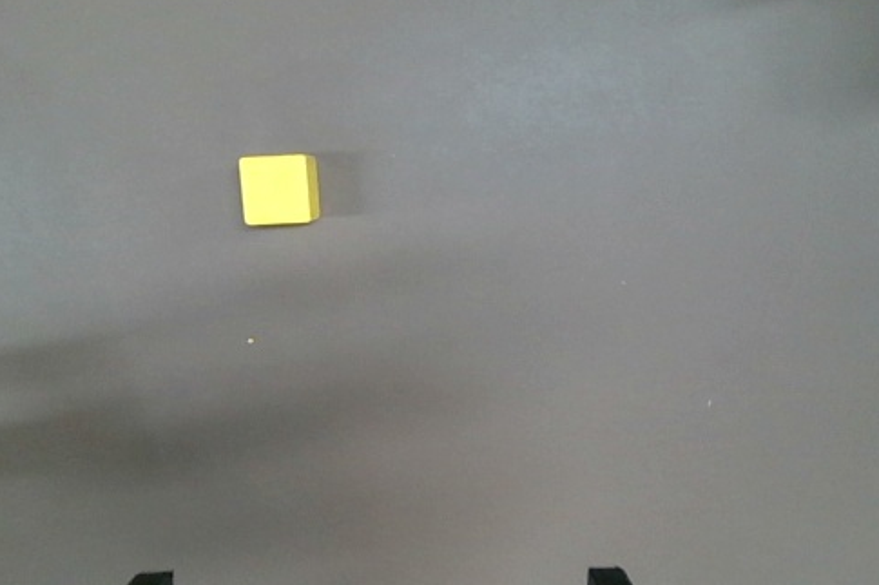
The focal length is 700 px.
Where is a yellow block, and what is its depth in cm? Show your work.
Location: (281, 183)
Endpoints: (242, 191), (318, 187)
Span in pixels = √((318 - 242)² + (191 - 187)²) = 76 px
Actual span ≈ 5.5 cm
Depth = focal length × actual span / span in pixels = 700 × 5.5 / 76 = 50.7 cm
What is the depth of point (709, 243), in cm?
56.1
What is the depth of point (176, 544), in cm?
64.0
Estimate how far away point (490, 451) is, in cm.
60.8
